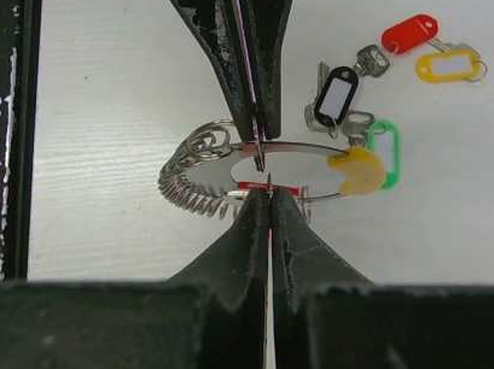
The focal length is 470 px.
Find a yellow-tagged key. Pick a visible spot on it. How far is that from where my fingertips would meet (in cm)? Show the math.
Where the fingertips would meet: at (271, 197), depth: about 14.9 cm
Yellow-tagged key: at (455, 64), depth: about 35.0 cm
Forward = object depth - fingertip depth = 35.0 - 14.9 = 20.1 cm
Right of the fingertips: about 13.5 cm
Down from the fingertips: about -7.6 cm
Straight-line distance = sqrt(forward^2 + right^2 + down^2) = sqrt(20.1^2 + 13.5^2 + (-7.6)^2) = 25.4 cm
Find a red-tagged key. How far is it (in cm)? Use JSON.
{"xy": [416, 30], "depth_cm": 35.3}
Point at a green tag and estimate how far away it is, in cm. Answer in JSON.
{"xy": [383, 141], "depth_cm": 33.0}
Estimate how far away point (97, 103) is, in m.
0.322
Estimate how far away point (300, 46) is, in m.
0.345
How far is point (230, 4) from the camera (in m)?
0.114
